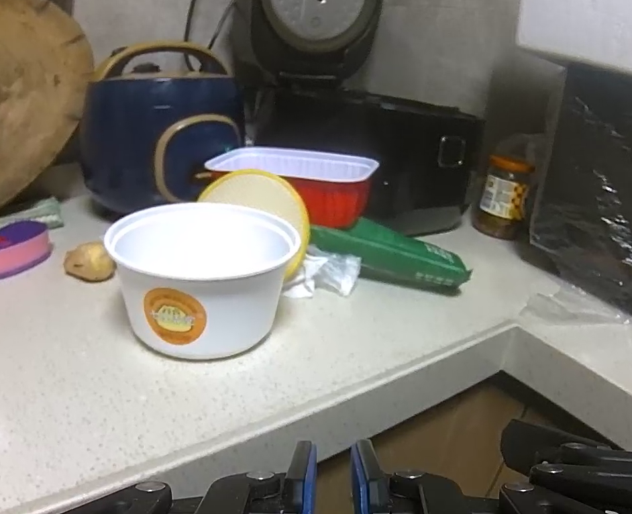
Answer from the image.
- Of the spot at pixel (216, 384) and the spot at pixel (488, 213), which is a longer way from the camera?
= spot at pixel (488, 213)
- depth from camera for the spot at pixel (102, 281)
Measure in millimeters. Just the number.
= 456
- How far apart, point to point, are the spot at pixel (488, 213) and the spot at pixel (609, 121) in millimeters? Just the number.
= 247
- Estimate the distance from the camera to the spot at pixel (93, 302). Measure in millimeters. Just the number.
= 415
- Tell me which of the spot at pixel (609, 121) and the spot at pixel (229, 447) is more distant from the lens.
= spot at pixel (609, 121)
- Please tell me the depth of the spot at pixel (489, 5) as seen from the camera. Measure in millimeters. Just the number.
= 711
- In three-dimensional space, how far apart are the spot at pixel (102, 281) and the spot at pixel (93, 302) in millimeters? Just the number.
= 45
